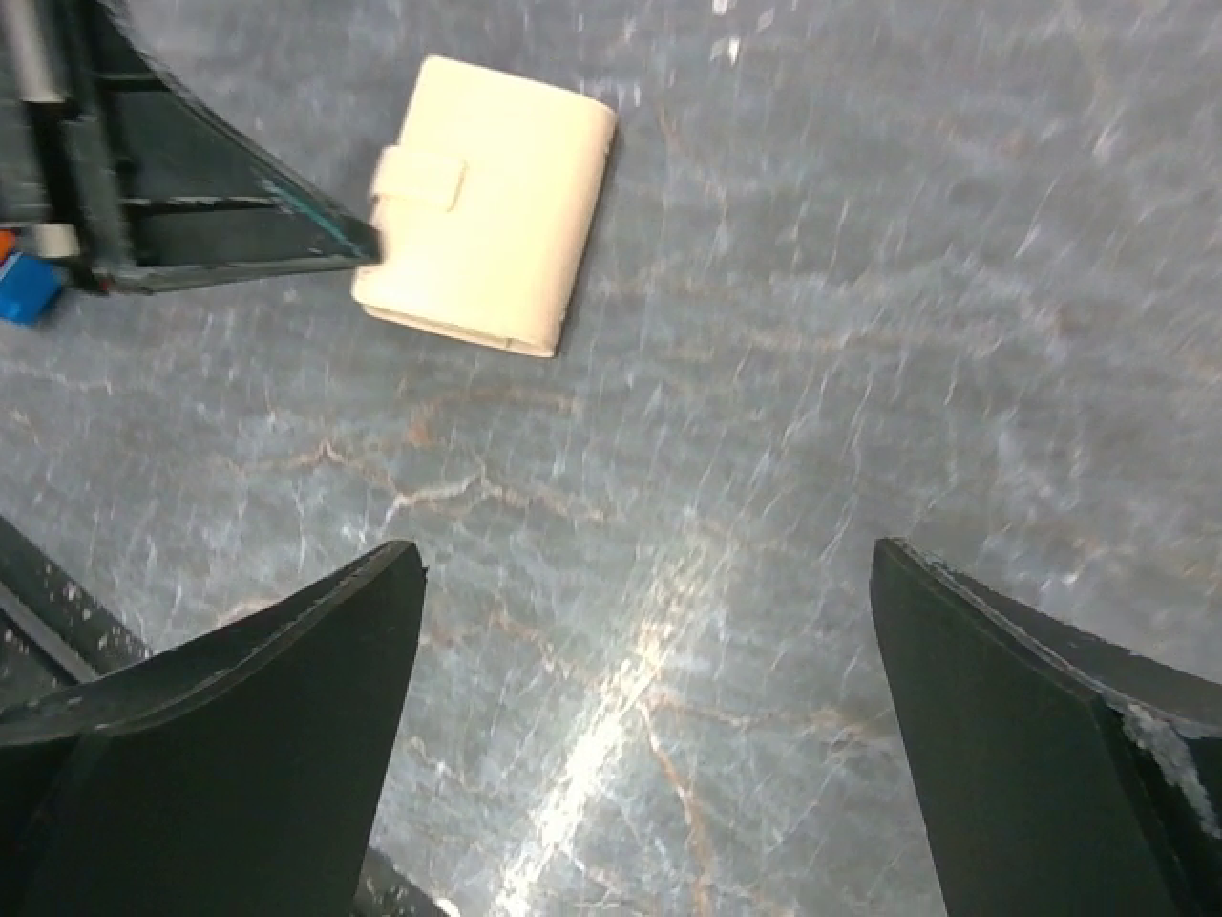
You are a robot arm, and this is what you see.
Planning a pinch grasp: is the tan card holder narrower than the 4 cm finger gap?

no

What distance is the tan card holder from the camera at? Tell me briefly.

Close to 30.3 cm.

